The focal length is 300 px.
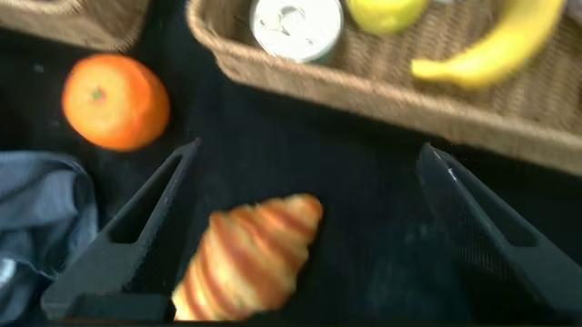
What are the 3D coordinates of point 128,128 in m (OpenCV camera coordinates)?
(-0.122, -0.029, 0.224)

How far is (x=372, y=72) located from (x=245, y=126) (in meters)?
0.118

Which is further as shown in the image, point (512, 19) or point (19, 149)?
point (19, 149)

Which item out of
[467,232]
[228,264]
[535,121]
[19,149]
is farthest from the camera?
[19,149]

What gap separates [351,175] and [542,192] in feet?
0.514

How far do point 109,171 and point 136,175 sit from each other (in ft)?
0.085

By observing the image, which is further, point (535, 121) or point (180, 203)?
point (535, 121)

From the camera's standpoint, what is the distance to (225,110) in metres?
0.263

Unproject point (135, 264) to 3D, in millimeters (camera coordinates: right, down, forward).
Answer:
(-37, 24, 71)

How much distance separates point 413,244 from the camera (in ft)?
0.807

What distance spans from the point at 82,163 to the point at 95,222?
0.180 feet

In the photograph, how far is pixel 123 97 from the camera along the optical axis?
0.218 meters

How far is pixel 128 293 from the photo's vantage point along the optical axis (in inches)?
2.57

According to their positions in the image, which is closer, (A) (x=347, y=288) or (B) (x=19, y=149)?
(A) (x=347, y=288)

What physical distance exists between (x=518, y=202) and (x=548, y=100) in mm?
88

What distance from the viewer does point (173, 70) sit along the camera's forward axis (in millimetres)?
267

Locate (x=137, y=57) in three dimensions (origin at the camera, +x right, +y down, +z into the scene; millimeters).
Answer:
(-139, -100, 270)

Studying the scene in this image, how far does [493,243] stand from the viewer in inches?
3.07

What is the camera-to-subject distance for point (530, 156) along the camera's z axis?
236mm

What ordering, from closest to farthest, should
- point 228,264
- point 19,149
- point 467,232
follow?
point 467,232
point 228,264
point 19,149

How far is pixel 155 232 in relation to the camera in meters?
0.080

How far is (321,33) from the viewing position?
21.3 cm

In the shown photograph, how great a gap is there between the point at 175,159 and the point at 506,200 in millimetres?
262
